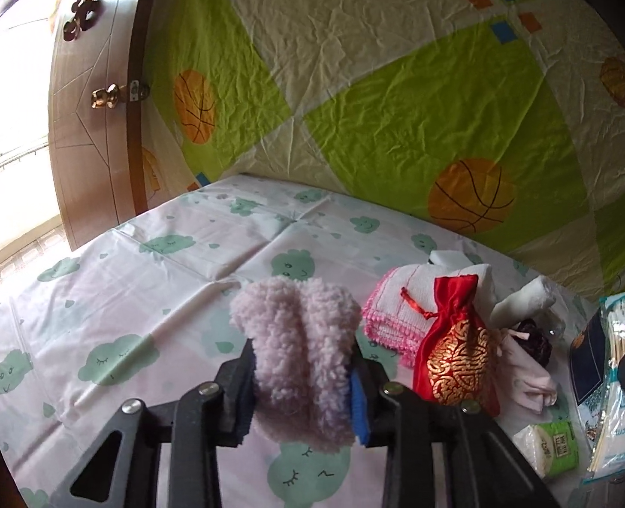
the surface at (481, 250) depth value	0.39 metres.
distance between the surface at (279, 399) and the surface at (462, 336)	0.14 metres.
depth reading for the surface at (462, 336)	0.15 metres.
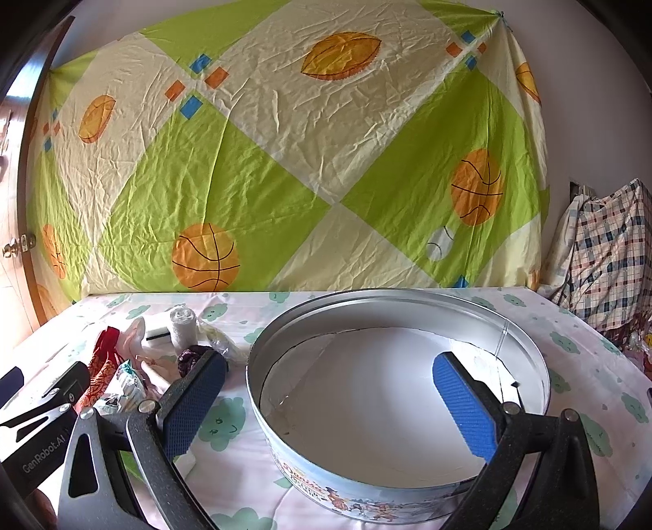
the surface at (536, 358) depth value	0.16 metres.
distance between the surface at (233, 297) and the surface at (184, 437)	0.42 metres.
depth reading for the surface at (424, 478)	0.13 metres.
